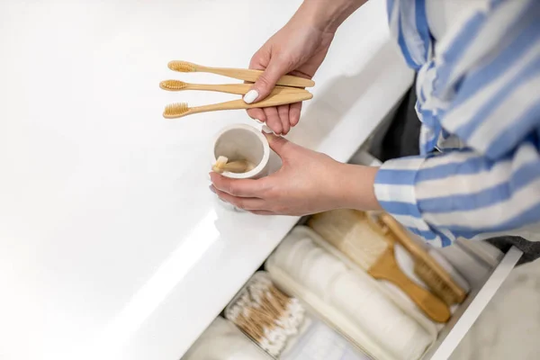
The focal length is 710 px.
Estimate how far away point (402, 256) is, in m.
1.077
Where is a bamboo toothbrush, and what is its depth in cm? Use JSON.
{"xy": [235, 104], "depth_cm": 87.9}
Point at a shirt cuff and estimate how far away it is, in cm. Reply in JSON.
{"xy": [405, 197], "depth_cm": 74.3}
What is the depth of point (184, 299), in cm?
90.6
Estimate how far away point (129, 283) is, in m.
0.920
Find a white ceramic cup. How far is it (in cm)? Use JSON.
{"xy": [242, 151], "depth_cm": 89.8}
